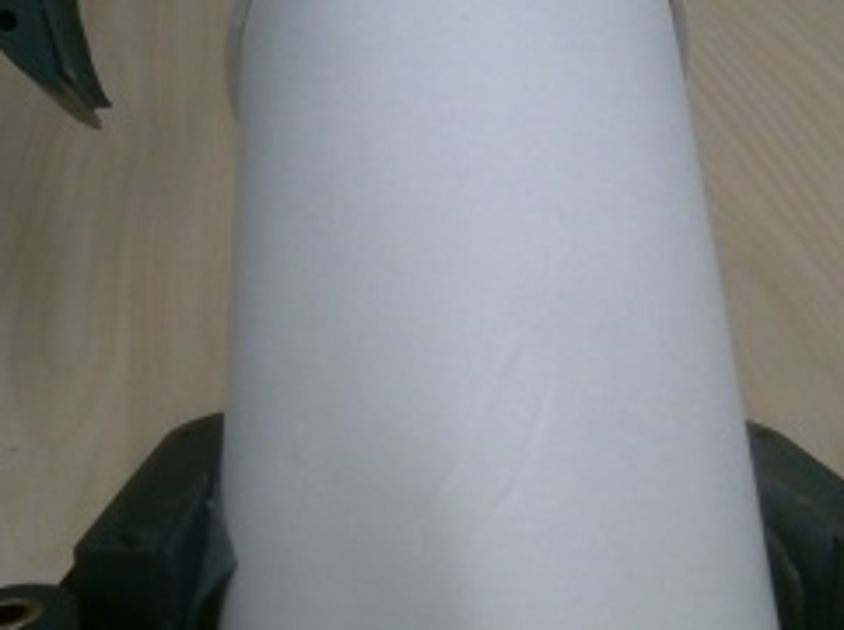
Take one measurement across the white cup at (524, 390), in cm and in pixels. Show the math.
Physical size ≈ 5.1 cm
Endpoints: (232, 390), (737, 390)
Apparent size = 737 - 232 = 505 px
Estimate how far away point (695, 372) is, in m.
0.07
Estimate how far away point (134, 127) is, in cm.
25.3
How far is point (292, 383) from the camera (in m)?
0.07
